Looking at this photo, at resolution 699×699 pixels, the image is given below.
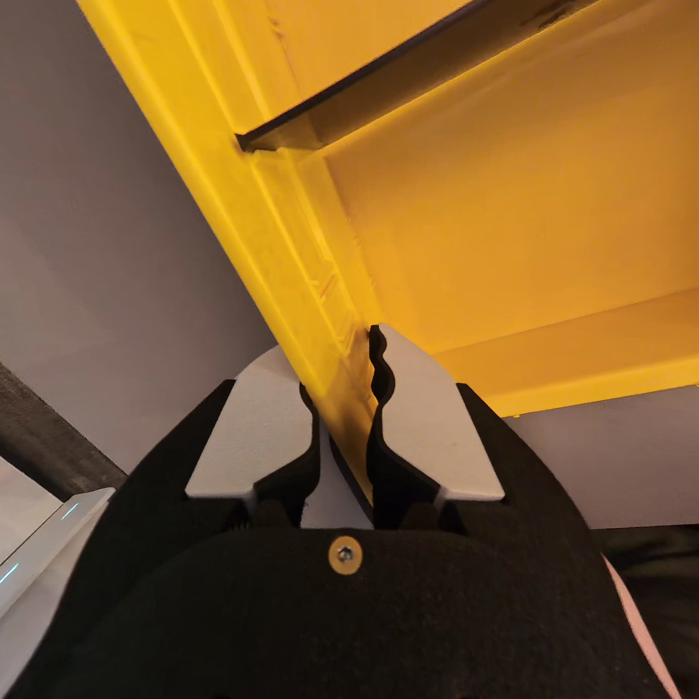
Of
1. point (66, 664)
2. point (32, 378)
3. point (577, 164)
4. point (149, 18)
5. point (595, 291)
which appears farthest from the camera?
point (32, 378)

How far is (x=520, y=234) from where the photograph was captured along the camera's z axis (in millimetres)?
151

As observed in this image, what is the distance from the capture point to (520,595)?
0.04 meters

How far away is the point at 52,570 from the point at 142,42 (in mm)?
2493

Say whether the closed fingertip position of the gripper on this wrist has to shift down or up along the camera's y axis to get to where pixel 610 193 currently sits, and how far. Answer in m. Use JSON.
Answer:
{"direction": "up", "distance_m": 0.065}

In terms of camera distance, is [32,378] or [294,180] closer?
[294,180]

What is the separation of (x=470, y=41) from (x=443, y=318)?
4.76 inches

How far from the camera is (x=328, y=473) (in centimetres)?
27.3

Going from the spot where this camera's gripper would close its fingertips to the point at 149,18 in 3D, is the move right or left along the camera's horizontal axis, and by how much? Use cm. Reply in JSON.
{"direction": "left", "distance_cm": 4.2}

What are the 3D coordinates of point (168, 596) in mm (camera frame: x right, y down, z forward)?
(-27, 37, 44)

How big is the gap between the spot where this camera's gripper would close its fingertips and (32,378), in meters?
0.31

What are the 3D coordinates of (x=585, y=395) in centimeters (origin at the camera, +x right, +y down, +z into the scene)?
(11.4, 2.2, 14.1)

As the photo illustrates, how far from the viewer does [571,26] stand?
0.369ft

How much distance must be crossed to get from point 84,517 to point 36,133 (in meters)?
2.31

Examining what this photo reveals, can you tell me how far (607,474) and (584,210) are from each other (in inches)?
7.99

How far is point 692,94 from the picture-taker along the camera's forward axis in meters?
0.12

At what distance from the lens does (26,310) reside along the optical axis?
0.23 metres

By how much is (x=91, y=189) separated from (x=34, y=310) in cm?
12.2

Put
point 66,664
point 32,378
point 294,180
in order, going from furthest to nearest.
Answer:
point 32,378 → point 294,180 → point 66,664

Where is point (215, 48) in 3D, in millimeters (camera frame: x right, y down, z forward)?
(-37, -83, 81)

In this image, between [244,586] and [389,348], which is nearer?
[244,586]

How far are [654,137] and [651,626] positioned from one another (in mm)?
412

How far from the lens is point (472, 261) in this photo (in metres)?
0.16

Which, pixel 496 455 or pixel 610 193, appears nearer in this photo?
pixel 496 455

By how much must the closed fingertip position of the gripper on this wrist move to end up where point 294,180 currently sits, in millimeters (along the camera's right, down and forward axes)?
(-19, -54, -35)

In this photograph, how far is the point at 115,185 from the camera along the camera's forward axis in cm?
16.8

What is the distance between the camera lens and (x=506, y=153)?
13.5 centimetres
